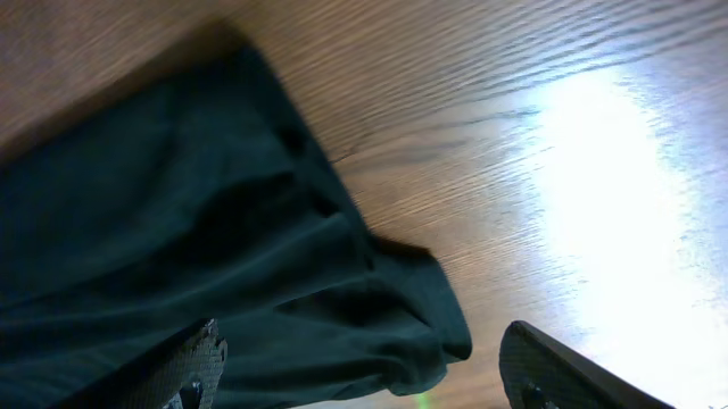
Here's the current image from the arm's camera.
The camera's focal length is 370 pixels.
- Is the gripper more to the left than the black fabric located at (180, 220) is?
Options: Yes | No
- No
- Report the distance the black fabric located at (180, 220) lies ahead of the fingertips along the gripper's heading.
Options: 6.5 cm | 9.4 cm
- 9.4 cm
